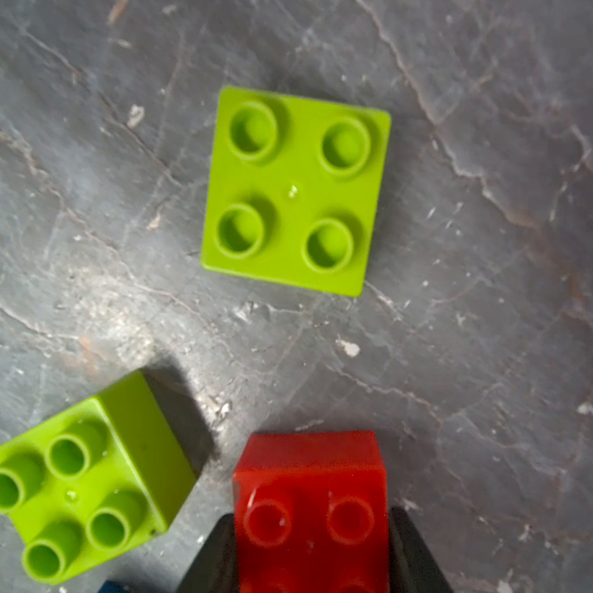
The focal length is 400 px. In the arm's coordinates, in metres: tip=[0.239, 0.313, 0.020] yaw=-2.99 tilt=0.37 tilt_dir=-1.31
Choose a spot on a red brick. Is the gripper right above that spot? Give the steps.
Red brick: at (310, 467)
Where the gripper would land: (312, 549)
Offset right in the picture ≈ 0.000 m
Offset up in the picture ≈ 0.023 m
Picture right, in the arm's axes = (cos(yaw), sin(yaw)) = (cos(-2.99), sin(-2.99)) = (-0.989, -0.151)
Picture up, in the arm's axes = (-sin(yaw), cos(yaw)) = (0.151, -0.989)
Move = offset right · picture right + offset up · picture up = 0.000 · (-0.989, -0.151) + 0.023 · (0.151, -0.989) = (0.003, -0.023) m
New position = tip + move = (0.239, 0.313) + (0.003, -0.023) = (0.242, 0.290) m
Length of the move = √(0.003² + (-0.023)²) = 0.023 m
Lined up (within 0.02 m)? 0.023 ≥ 0.02, so no
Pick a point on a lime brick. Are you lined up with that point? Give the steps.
Lime brick: at (295, 188)
Where the gripper would land: (312, 549)
Offset right in the picture ≈ -0.003 m
Offset up in the picture ≈ 0.075 m
Picture right, in the arm's axes = (cos(yaw), sin(yaw)) = (cos(-2.99), sin(-2.99)) = (-0.989, -0.151)
Picture up, in the arm's axes = (-sin(yaw), cos(yaw)) = (0.151, -0.989)
Move = offset right · picture right + offset up · picture up = -0.003 · (-0.989, -0.151) + 0.075 · (0.151, -0.989) = (0.014, -0.074) m
New position = tip + move = (0.239, 0.313) + (0.014, -0.074) = (0.253, 0.239) m
Length of the move = √(0.014² + (-0.074)²) = 0.075 m
Lined up (within 0.02 m)? 0.075 ≥ 0.02, so no
